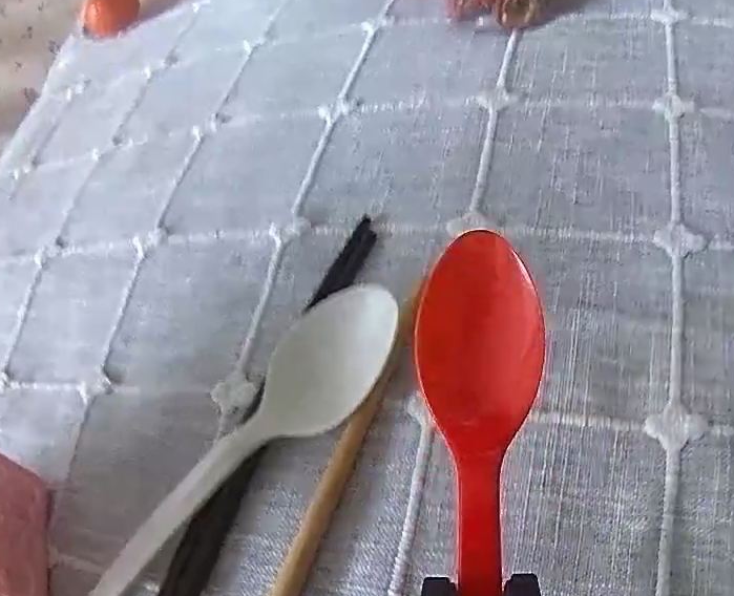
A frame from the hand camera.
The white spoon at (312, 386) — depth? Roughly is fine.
roughly 20 cm
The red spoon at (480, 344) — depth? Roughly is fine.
roughly 12 cm
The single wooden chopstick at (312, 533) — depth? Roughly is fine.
roughly 18 cm
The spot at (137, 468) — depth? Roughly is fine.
roughly 22 cm
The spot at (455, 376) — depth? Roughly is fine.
roughly 12 cm
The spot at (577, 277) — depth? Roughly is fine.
roughly 20 cm
